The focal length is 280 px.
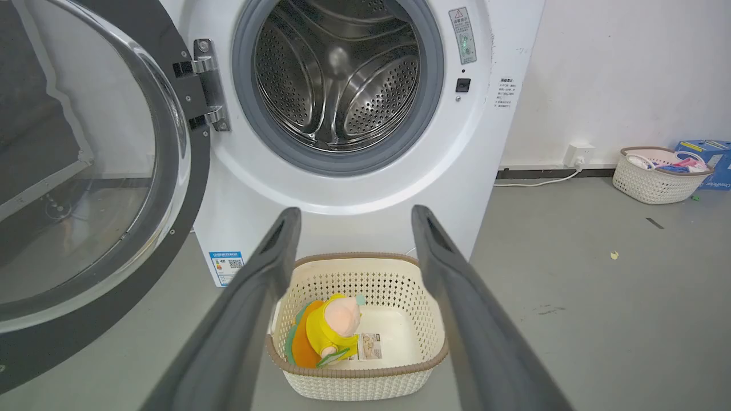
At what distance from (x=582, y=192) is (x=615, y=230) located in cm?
24.3

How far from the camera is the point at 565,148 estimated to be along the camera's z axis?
44.07 inches

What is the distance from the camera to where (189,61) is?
380mm

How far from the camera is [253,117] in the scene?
1.541ft

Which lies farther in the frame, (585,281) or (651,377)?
(585,281)

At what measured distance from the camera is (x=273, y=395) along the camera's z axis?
1.605 feet

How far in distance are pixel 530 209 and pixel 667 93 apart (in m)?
0.743

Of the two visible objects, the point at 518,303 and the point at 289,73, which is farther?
the point at 289,73

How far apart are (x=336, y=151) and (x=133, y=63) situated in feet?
1.079

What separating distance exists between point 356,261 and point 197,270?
46.0cm

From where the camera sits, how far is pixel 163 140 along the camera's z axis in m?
0.323

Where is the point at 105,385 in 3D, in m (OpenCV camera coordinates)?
(-0.484, 0.354, 0.497)

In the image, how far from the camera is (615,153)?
1147 mm

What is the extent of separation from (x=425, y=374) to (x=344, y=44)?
0.775 m

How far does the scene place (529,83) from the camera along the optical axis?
3.174 ft

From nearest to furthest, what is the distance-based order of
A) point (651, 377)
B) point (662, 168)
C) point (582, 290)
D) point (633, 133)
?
point (651, 377) < point (582, 290) < point (662, 168) < point (633, 133)

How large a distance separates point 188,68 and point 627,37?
1.333 meters

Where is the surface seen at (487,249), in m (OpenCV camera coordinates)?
(0.375, 0.152, 0.825)

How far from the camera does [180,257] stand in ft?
2.563

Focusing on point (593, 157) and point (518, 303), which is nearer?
point (518, 303)

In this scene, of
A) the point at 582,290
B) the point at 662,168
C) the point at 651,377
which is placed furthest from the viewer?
the point at 662,168

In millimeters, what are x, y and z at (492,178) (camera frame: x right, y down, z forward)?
(255, -39, 540)

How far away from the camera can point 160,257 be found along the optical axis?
1.276 feet
